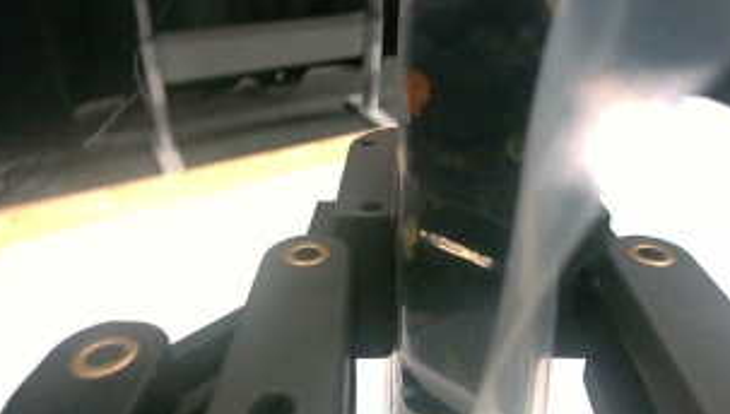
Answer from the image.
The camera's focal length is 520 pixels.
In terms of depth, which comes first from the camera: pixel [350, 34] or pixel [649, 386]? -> Between pixel [350, 34] and pixel [649, 386], the one closer to the camera is pixel [649, 386].
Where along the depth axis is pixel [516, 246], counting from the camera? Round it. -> The range from the camera to pixel [516, 246] is 3 inches.
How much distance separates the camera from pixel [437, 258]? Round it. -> Looking through the camera, pixel [437, 258] is about 3 inches away.
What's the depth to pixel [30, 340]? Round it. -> From the lens, pixel [30, 340] is about 11 inches away.
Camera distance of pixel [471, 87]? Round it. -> The distance between the camera and pixel [471, 87] comes out to 3 inches.
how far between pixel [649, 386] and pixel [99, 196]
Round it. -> A straight line from pixel [649, 386] to pixel [99, 196] would be 16 inches long.
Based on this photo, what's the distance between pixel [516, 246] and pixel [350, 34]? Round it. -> The 3D distance between pixel [516, 246] and pixel [350, 34] comes to 75 inches.
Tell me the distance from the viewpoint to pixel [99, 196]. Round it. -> In camera coordinates, pixel [99, 196] has a depth of 15 inches.
